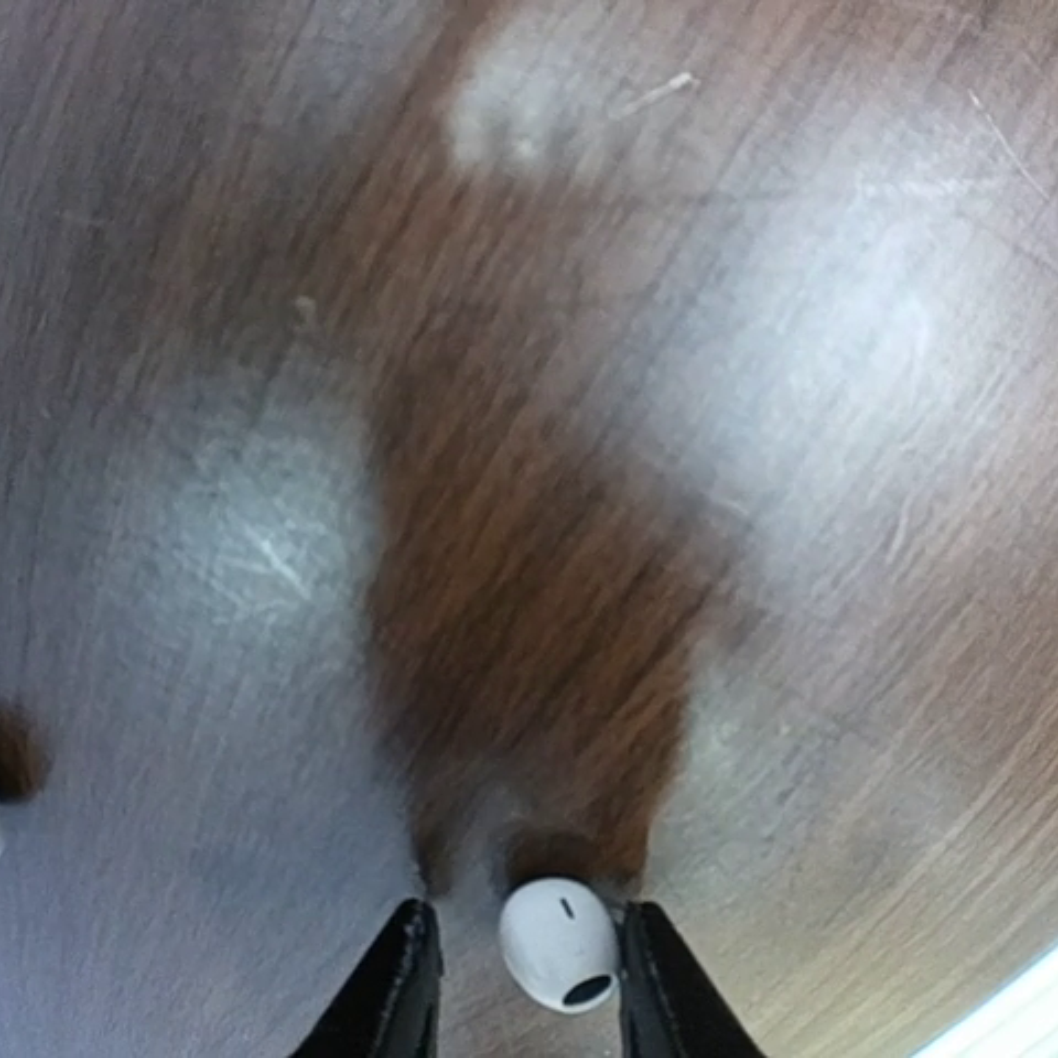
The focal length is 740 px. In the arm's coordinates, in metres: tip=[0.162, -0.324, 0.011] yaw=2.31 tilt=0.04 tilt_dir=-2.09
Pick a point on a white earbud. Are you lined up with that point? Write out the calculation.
White earbud: at (554, 931)
Spot straight below the gripper: (529, 935)
Error right in the image: about 0.004 m
Error up in the image: about 0.007 m
Image right, in the arm's axes = (cos(yaw), sin(yaw)) = (cos(2.31), sin(2.31)) = (-0.674, 0.739)
Image up, in the arm's axes = (-sin(yaw), cos(yaw)) = (-0.739, -0.674)
Move = error right * image right + error up * image up = 0.004 * (-0.674, 0.739) + 0.007 * (-0.739, -0.674) = (-0.008, -0.002) m
New position = tip + move = (0.162, -0.324) + (-0.008, -0.002) = (0.154, -0.326) m
Length of the move = sqrt((-0.008)^2 + (-0.002)^2) = 0.008 m
Lined up (within 0.02 m)? 0.008 < 0.02, so yes
